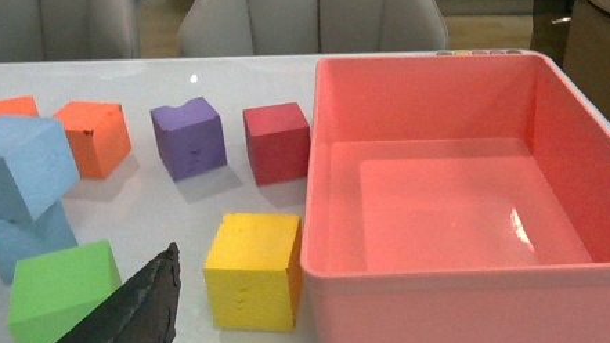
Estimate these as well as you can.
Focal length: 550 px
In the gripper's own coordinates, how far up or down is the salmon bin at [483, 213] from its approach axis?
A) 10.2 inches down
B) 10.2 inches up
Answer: A) 10.2 inches down
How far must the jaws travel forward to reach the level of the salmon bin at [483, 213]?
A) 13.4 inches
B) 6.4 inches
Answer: A) 13.4 inches
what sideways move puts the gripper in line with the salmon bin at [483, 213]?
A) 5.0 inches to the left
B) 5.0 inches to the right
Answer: B) 5.0 inches to the right
